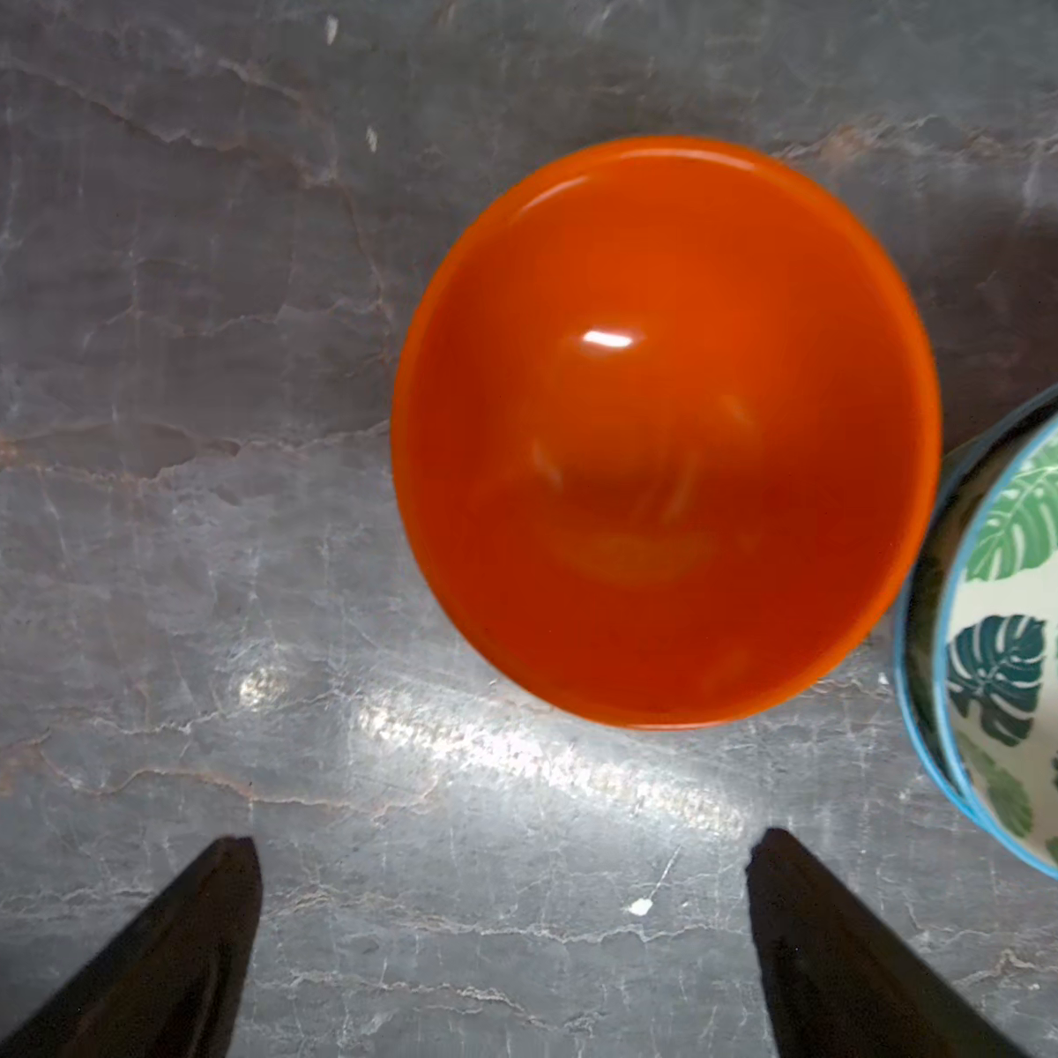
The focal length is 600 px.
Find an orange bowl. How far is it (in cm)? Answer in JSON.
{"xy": [668, 416], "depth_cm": 15.8}
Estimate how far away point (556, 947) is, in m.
0.212
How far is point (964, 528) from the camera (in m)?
0.130
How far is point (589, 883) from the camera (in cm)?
20.9
